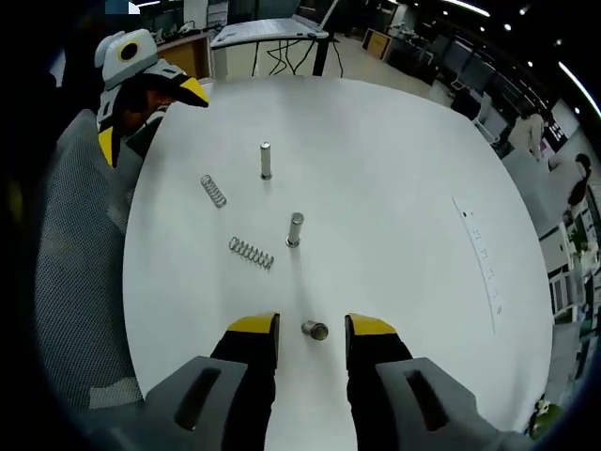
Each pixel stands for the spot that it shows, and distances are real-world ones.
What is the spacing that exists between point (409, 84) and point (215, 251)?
14.864ft

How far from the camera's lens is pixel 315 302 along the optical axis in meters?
0.209

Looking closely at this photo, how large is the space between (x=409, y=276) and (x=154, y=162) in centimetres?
44.4

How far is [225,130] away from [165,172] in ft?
0.425

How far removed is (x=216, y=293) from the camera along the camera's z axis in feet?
0.642

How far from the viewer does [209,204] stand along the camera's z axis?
0.784 feet

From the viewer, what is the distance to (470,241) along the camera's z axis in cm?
28.6

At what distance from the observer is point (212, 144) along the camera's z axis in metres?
0.285

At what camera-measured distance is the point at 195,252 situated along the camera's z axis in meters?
0.210

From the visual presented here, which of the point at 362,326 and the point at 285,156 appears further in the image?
the point at 285,156

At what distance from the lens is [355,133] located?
34.5 cm

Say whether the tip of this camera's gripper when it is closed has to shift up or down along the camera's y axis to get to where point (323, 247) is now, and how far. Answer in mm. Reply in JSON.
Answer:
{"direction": "up", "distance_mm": 40}

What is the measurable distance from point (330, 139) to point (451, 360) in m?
0.419

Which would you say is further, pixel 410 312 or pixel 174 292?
pixel 410 312

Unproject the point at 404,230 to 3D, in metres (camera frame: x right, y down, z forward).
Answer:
(0.141, 0.002, 0.268)

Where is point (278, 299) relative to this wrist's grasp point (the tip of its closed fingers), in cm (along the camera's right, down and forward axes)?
(-3.6, 1.4, 7.9)

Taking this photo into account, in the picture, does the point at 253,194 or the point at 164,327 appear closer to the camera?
the point at 164,327

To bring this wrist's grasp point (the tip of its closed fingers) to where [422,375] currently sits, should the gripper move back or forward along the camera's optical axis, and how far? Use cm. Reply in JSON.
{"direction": "back", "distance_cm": 8.0}

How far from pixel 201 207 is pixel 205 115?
23.1cm

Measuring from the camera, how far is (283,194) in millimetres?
261

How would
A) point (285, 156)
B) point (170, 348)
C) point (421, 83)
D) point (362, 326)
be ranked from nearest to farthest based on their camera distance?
point (362, 326), point (170, 348), point (285, 156), point (421, 83)

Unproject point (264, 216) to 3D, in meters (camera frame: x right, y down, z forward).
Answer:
(-0.054, -0.016, 0.243)

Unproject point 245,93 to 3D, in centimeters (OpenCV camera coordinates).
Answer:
(-14.4, -31.5, 36.6)

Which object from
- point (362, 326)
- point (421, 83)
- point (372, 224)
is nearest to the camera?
point (362, 326)

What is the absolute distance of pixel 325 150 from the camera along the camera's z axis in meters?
0.310

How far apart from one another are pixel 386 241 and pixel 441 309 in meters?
0.137

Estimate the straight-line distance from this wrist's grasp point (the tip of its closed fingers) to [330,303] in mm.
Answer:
91
